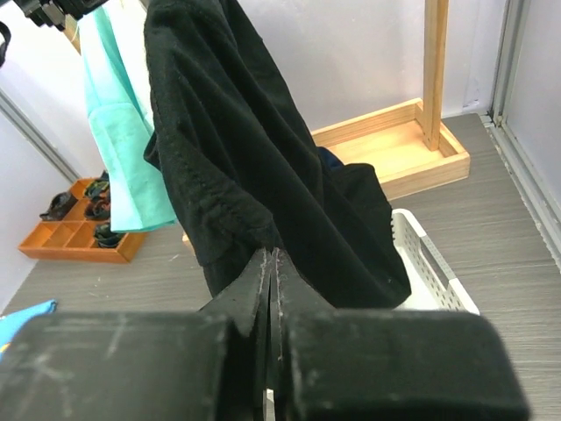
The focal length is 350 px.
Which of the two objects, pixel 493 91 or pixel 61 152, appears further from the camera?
pixel 61 152

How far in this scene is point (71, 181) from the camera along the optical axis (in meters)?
1.08

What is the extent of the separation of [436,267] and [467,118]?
46.0 centimetres

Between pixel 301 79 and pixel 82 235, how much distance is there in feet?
2.11

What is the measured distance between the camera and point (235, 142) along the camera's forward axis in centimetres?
21.3

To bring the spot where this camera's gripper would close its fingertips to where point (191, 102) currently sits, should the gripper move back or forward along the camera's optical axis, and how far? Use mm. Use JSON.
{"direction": "forward", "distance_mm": 40}

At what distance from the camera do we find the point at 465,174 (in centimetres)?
64.6

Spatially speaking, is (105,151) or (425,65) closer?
(105,151)

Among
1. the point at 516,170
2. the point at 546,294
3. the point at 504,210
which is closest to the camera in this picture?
the point at 546,294

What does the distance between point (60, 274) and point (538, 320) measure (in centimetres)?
94.3

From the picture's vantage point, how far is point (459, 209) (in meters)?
0.61

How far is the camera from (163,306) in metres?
0.66

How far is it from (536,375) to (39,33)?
43.47 inches

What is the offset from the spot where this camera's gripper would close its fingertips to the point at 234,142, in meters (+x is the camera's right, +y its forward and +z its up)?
(-0.023, 0.064, 0.062)

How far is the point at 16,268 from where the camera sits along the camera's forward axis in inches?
34.27

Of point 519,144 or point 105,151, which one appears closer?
point 105,151

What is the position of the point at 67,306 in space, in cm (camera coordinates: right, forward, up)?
(-45.4, 74.1, -20.0)

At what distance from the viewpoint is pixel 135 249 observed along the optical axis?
0.79 meters

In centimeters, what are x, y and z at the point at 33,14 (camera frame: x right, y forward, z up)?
(-12.5, 17.6, 10.3)

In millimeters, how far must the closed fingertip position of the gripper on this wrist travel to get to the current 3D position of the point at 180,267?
607

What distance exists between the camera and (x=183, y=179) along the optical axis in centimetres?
16.8

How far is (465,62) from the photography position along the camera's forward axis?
733 mm

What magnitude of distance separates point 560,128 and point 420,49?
12.03 inches

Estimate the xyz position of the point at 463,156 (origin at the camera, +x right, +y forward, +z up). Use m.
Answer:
(0.340, 0.619, 0.105)

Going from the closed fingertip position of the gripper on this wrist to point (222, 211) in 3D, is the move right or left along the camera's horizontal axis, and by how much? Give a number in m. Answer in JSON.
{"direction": "left", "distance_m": 0.023}

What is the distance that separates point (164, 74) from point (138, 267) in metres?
0.65

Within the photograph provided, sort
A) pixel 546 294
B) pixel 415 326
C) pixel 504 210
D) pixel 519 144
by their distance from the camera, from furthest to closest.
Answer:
1. pixel 519 144
2. pixel 504 210
3. pixel 546 294
4. pixel 415 326
